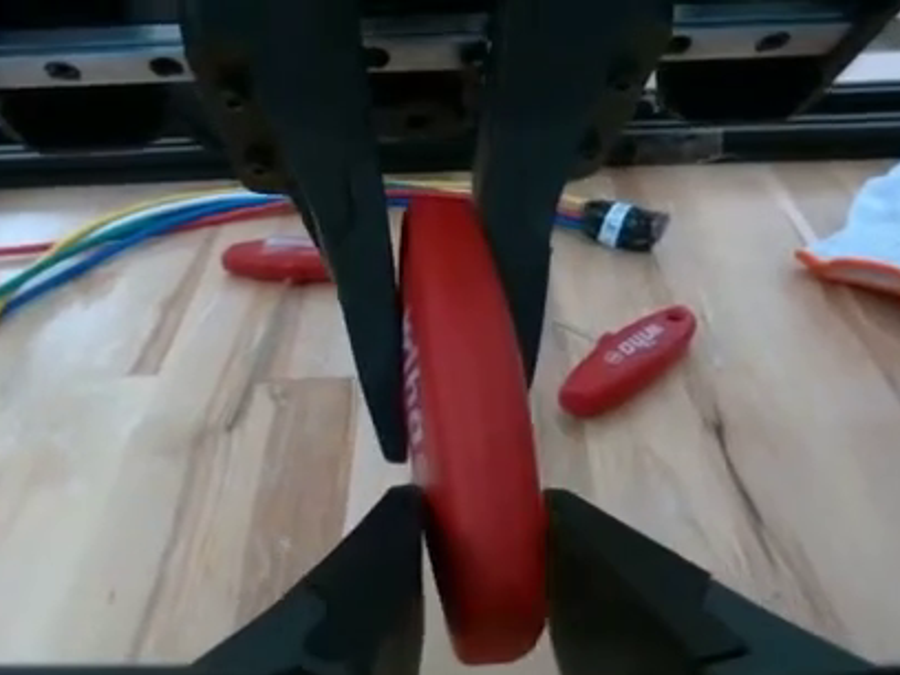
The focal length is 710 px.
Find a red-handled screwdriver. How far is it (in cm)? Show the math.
Position in the image: (636, 351)
Edges: (608, 334), (645, 387)
Apparent size = √((645 − 608)² + (387 − 334)²) = 65 px
True size ≈ 2.6 cm
Depth = focal length × true size ÷ apparent size = 710 × 2.6 ÷ 65 = 28.4 cm
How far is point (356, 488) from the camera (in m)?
0.26
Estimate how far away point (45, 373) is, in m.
0.32
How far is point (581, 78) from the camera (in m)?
0.12
